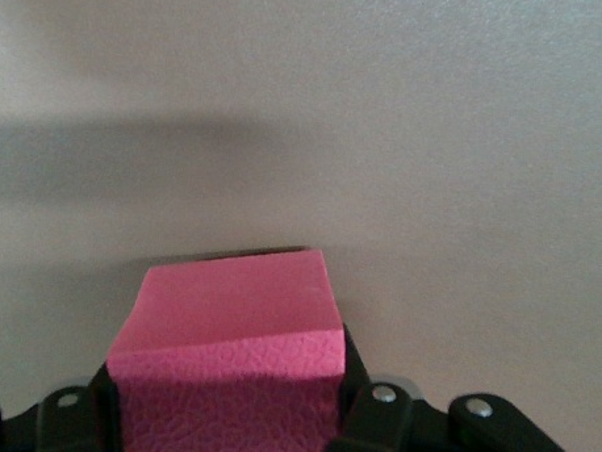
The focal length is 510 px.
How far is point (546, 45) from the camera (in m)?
0.165
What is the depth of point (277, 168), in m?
0.181
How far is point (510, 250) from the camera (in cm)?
18.0
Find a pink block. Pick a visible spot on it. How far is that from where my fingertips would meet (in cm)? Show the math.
Where the fingertips would meet: at (238, 342), depth ≈ 16.4 cm
Pink block: at (226, 358), depth ≈ 12.1 cm
Ahead = object depth − fingertip depth = 12.1 − 16.4 = -4.3 cm
Right of the fingertips ≈ 0.0 cm
Down from the fingertips ≈ -1.2 cm
Total distance = √(ahead² + right² + down²) = √((-4.3)² + 0.0² + (-1.2)²) = 4.5 cm
